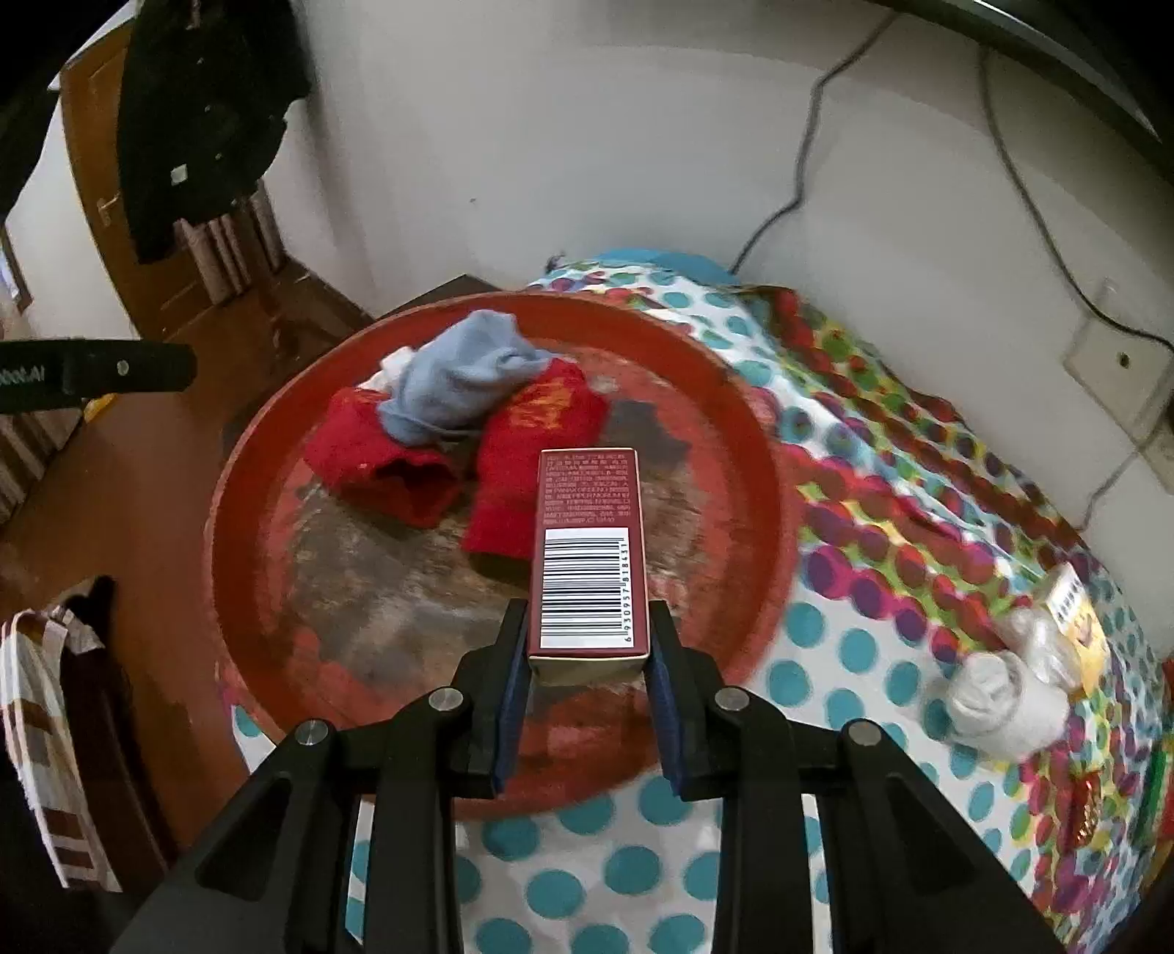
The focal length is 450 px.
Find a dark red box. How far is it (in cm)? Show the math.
Position in the image: (591, 544)
Opposite edges: (531, 567), (645, 560)
Size in the image = √((645 - 531)² + (567 - 560)²) = 114 px
Physical size ≈ 2.8 cm
Distance = focal length · physical size / size in the image = 450 · 2.8 / 114 = 11.1 cm
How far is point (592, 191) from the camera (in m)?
0.422
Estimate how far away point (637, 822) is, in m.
0.153
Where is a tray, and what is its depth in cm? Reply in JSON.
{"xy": [243, 529], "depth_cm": 21.4}
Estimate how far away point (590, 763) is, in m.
0.150
